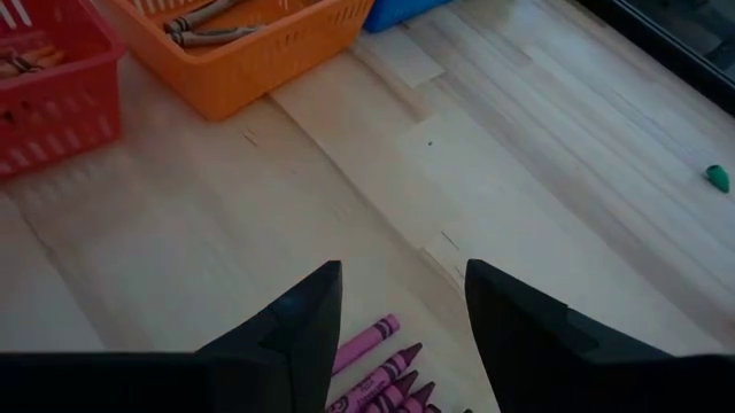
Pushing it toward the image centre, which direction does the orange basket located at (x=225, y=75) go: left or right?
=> right
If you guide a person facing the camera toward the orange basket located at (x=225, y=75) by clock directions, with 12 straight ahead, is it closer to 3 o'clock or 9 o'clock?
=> 3 o'clock
